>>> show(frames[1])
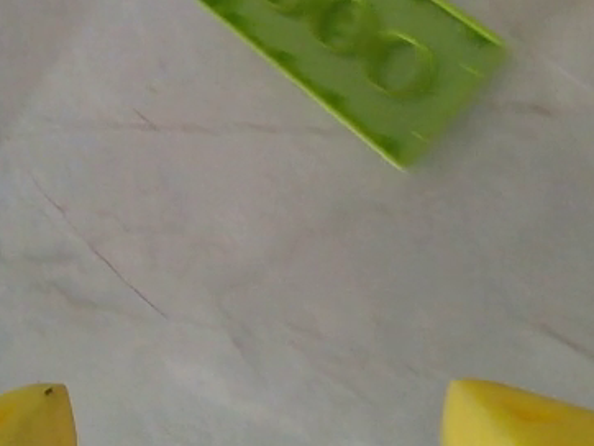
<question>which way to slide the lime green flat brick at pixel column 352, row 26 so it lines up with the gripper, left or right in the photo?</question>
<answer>left</answer>
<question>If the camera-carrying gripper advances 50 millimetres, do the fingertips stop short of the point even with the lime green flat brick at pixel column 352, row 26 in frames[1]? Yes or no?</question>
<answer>yes</answer>
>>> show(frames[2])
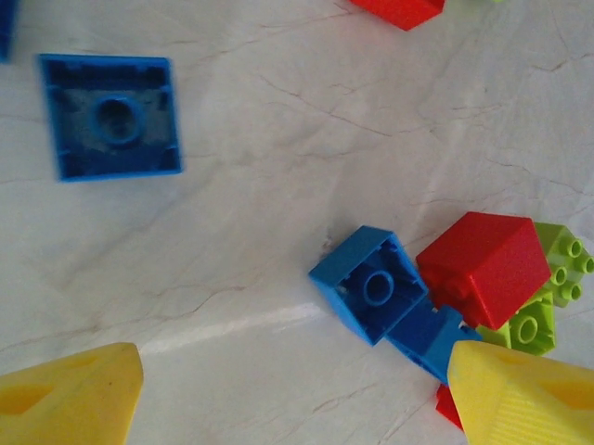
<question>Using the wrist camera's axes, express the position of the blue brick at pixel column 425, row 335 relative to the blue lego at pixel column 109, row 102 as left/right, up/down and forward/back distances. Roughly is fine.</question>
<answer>right by 101 millimetres, down by 76 millimetres, forward by 44 millimetres</answer>
